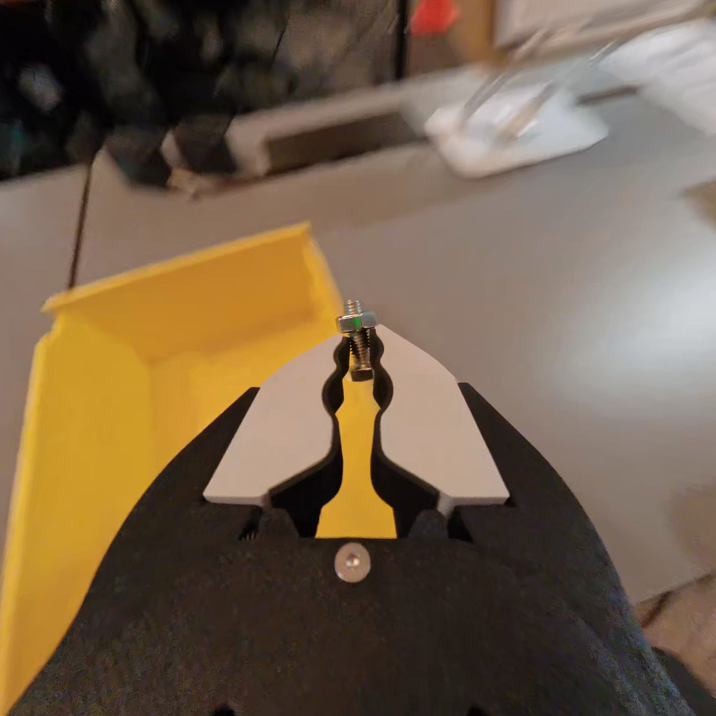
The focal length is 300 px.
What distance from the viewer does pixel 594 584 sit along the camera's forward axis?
0.051 meters

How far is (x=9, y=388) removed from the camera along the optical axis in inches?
12.83

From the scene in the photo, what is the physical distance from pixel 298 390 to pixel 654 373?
37.3cm

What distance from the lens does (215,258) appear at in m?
0.255

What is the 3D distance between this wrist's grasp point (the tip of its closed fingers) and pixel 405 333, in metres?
0.196

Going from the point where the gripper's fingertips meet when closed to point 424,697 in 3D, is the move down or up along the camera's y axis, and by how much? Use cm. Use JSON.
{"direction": "down", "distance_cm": 5.2}

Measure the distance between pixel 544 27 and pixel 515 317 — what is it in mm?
284

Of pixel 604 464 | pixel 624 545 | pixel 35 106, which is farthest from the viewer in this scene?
pixel 35 106

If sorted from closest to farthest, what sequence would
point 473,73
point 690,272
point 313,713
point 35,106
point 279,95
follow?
point 313,713 < point 690,272 < point 473,73 < point 35,106 < point 279,95

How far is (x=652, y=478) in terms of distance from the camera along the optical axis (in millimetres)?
258

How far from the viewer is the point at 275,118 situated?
526 mm

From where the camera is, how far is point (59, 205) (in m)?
0.456

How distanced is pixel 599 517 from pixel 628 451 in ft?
0.219

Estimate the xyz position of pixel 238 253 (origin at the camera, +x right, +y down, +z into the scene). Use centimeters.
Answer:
(-10.2, -9.0, 25.7)

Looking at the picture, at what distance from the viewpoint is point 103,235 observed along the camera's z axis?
1.388ft

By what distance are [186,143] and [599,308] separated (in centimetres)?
57.0

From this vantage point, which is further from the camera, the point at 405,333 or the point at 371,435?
the point at 405,333

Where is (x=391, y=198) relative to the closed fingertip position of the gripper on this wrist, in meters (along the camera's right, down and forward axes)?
(0.049, -0.216, 0.281)

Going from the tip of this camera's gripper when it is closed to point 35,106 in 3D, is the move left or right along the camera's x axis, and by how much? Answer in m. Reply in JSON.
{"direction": "left", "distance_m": 1.595}

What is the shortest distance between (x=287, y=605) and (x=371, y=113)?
2.168 feet

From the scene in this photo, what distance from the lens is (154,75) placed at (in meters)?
1.534

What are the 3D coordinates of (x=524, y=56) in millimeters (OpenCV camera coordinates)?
(170, -307, 306)

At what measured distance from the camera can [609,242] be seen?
1.219 feet

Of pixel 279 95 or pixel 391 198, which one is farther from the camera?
pixel 279 95

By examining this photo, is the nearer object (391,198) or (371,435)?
(371,435)

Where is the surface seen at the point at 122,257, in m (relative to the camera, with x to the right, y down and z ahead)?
(-0.315, -0.134, 0.402)

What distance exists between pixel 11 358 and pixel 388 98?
0.673 m
